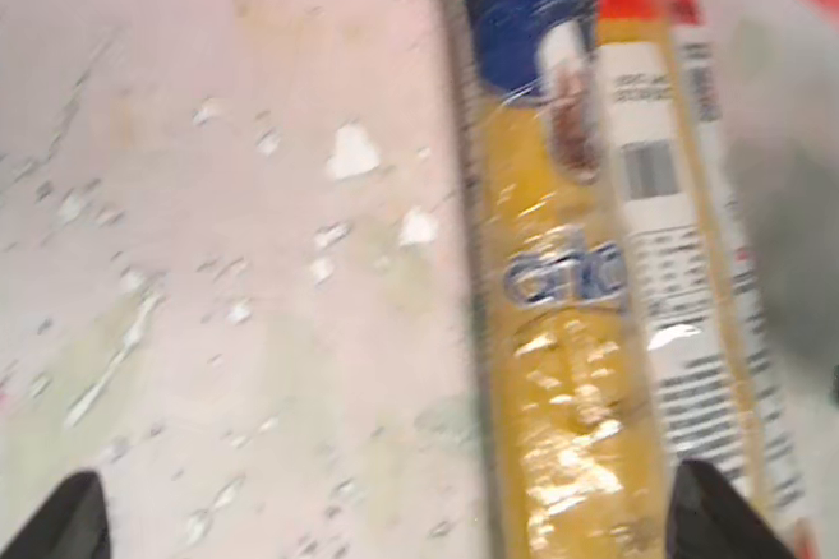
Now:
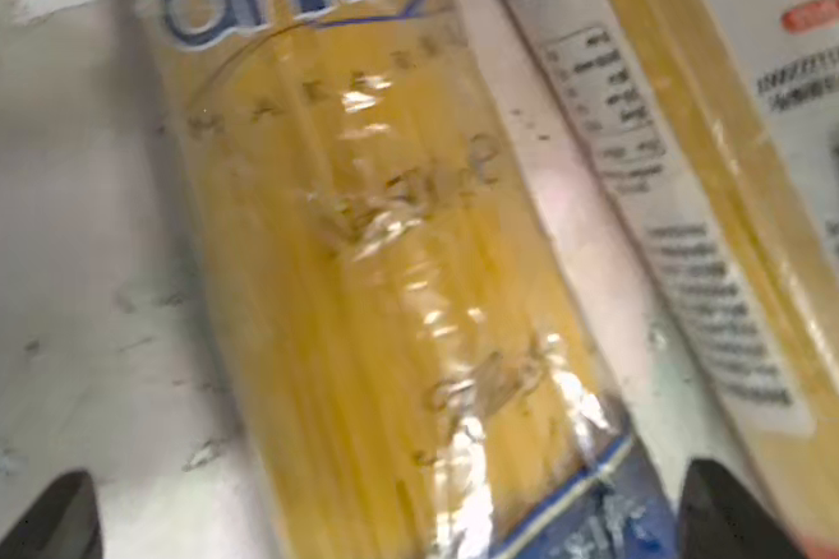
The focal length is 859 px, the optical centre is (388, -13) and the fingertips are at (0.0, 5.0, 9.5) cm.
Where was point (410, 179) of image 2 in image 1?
[618, 405]
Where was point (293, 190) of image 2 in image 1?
[561, 395]
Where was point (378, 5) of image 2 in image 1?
[611, 304]
